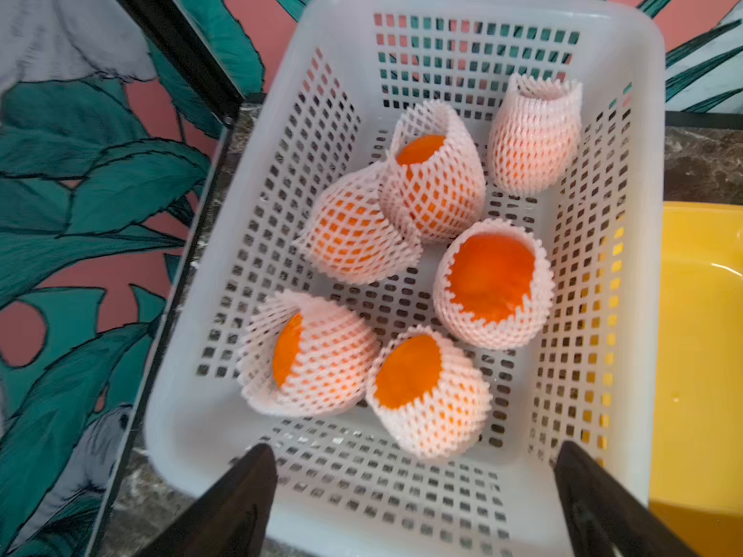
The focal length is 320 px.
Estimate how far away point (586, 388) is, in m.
0.190
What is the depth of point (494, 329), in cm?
19.6
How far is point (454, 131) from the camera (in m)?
0.221
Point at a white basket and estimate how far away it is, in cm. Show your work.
Pixel: (380, 511)
Edge pixels: (196, 275), (658, 291)
Size in the image = √((658 − 196)² + (291 − 275)²) = 462 px
Actual size ≈ 26.8 cm
Depth = focal length × actual size ÷ size in the image = 320 × 26.8 ÷ 462 = 18.6 cm
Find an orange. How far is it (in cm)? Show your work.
Pixel: (491, 277)
Edge pixels: (484, 318), (498, 234)
Size in the image = √((498 − 484)² + (318 − 234)²) = 85 px
Actual size ≈ 5.1 cm
Depth = focal length × actual size ÷ size in the image = 320 × 5.1 ÷ 85 = 19.2 cm
